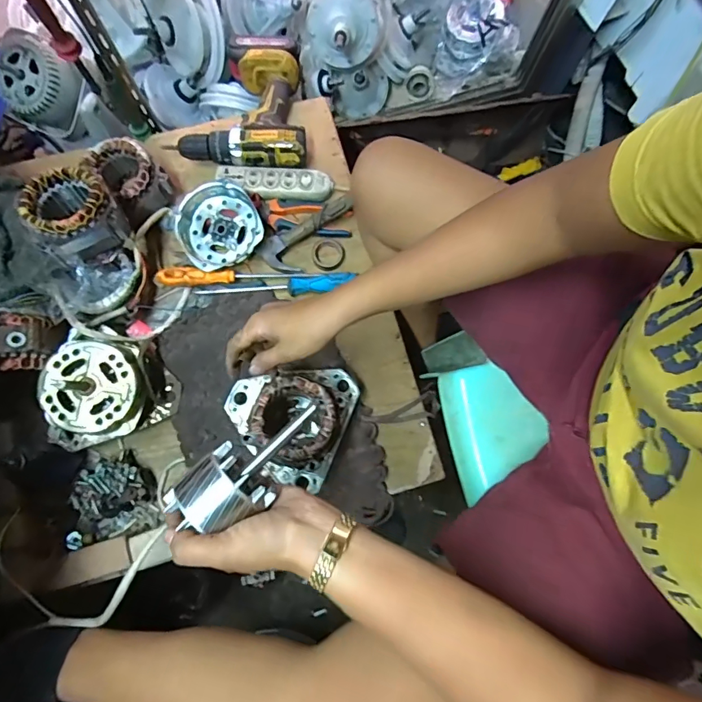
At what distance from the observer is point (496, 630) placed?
29.7cm

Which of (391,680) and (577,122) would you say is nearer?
(391,680)

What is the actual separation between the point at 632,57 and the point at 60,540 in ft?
4.014

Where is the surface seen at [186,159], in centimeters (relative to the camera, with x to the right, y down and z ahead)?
(-26.2, -30.5, 69.7)

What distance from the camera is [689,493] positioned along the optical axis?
25.8cm

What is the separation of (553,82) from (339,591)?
108.3 centimetres

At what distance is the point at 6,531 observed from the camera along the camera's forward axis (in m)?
0.542

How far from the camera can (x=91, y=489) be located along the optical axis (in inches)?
21.96

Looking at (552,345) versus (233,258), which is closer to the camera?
(552,345)

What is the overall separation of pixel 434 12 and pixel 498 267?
2.565 ft

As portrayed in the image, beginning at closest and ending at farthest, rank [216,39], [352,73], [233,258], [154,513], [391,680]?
[391,680] → [154,513] → [233,258] → [216,39] → [352,73]

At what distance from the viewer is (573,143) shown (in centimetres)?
94.9

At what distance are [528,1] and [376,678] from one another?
3.827ft

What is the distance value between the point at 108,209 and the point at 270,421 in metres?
0.344

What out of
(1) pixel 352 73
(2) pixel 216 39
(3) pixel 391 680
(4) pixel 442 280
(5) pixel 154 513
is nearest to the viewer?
(3) pixel 391 680

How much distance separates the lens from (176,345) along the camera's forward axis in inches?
24.05

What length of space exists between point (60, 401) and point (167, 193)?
13.39 inches

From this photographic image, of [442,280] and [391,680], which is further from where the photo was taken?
[442,280]

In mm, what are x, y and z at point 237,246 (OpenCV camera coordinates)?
(-172, -158, 663)

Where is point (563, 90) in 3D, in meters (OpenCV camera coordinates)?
(0.455, -0.558, 0.952)

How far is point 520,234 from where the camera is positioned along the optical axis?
39.7 centimetres

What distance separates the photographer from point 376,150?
53.3cm

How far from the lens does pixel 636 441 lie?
318 millimetres
